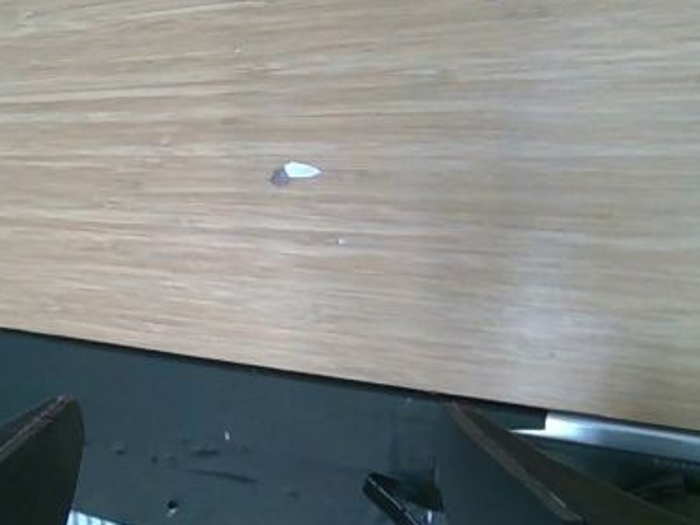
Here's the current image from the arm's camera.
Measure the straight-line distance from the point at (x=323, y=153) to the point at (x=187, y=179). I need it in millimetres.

~72 millimeters

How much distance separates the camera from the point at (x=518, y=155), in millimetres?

~292 millimeters

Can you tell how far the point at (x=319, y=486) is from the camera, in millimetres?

~346 millimeters

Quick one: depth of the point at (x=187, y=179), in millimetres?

~349 millimeters

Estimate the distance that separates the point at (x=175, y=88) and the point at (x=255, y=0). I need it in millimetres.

~56 millimeters

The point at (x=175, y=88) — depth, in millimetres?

~343 millimeters

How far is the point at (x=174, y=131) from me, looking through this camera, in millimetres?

~347 millimeters

